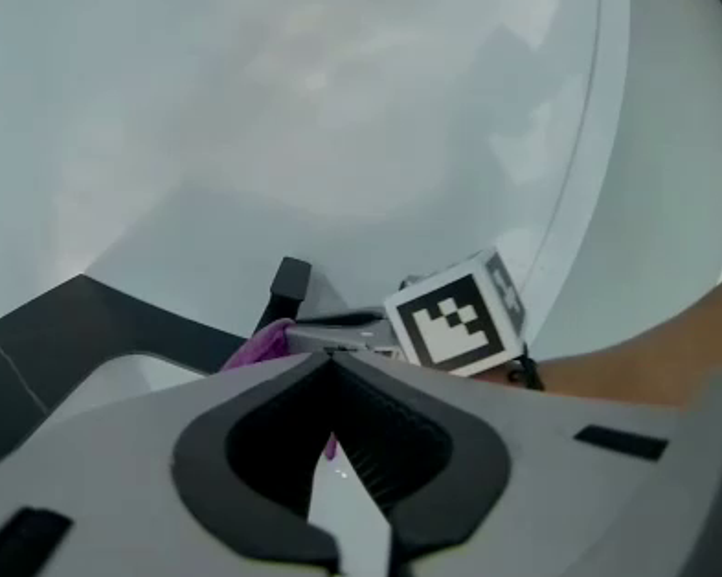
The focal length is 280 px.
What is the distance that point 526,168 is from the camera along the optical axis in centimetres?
38.7

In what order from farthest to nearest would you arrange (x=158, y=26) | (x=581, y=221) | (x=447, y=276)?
(x=581, y=221) > (x=158, y=26) > (x=447, y=276)

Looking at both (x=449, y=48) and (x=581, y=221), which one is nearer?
(x=449, y=48)

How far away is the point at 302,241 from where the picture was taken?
406mm

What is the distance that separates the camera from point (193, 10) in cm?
22.9

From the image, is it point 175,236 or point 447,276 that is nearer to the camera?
point 447,276

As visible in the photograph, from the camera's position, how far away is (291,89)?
0.306m

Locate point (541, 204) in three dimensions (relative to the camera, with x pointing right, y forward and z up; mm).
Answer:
(308, 417, 126)

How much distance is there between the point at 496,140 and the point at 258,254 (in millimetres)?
410

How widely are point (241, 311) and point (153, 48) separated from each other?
18.03 inches

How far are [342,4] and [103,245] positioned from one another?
573 millimetres

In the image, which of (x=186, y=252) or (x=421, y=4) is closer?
(x=421, y=4)

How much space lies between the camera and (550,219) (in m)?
0.431

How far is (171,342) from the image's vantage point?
39.2 cm

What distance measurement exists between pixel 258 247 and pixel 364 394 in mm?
363

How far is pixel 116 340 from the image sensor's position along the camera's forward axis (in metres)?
0.342

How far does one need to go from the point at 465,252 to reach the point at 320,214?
0.785ft

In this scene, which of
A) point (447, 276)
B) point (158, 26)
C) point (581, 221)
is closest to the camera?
point (447, 276)

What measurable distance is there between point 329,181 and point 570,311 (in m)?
0.514

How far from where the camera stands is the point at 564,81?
0.328m

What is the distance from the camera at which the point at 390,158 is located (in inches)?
14.28

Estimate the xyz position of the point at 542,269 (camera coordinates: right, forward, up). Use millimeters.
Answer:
(333, 472, 22)

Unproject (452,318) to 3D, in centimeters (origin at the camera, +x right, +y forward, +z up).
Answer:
(5.1, 15.7, -1.8)
